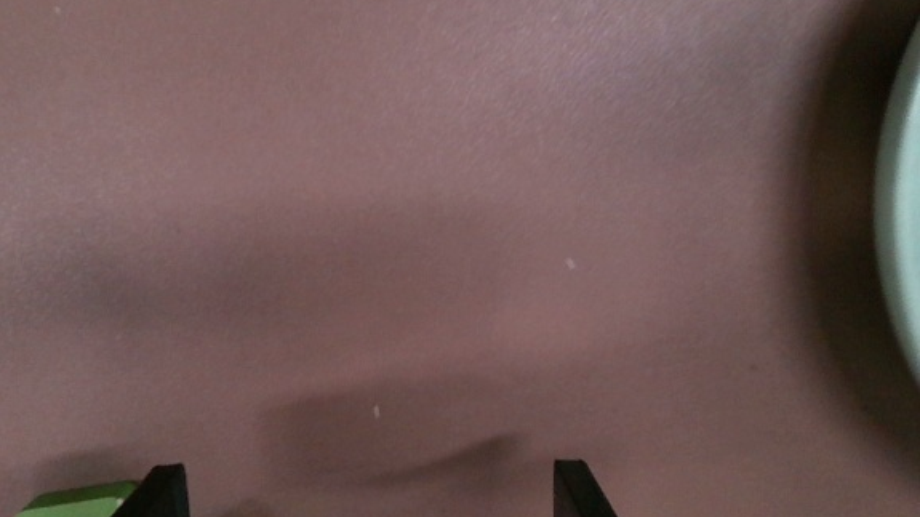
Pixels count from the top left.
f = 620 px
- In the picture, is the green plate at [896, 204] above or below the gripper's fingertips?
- Above.
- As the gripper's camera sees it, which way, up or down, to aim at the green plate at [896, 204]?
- Up.
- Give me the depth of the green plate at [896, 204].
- 0.135 meters.
